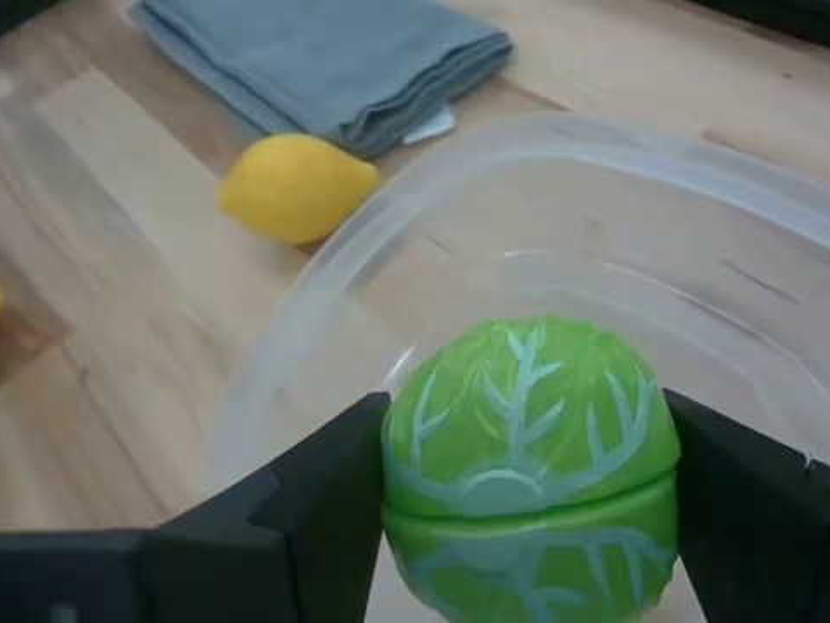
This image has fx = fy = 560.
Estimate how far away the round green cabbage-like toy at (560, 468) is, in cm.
8.4
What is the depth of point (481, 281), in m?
0.214
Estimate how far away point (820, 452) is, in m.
0.163
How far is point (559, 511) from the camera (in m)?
0.078
